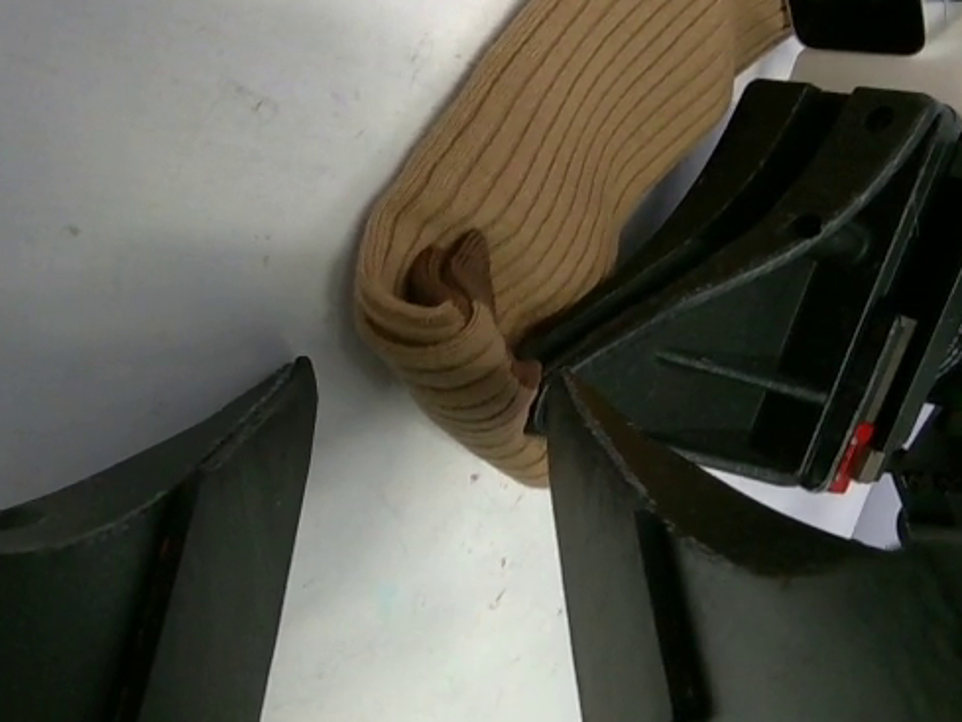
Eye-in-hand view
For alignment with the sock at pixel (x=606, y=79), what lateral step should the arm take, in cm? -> Right 4.0 centimeters.
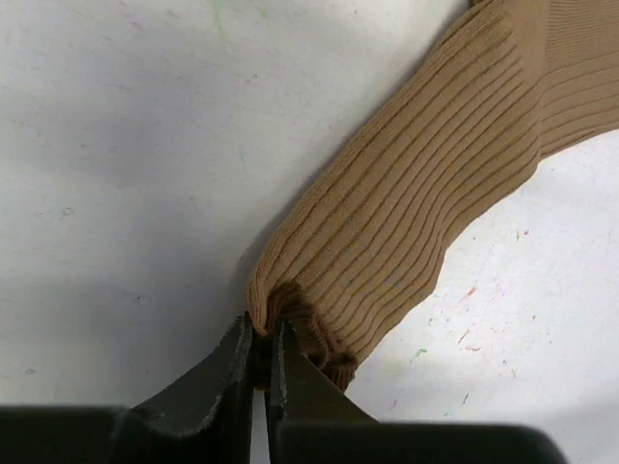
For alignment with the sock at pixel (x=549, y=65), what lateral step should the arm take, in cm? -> Right 11.2 centimeters.
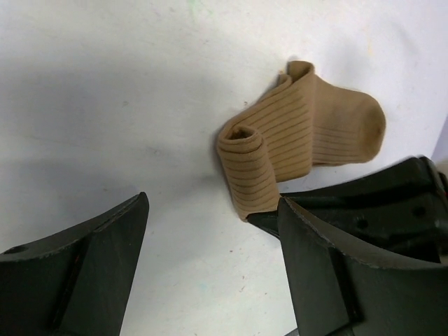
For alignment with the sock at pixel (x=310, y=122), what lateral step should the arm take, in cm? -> Right 7.3 centimeters.
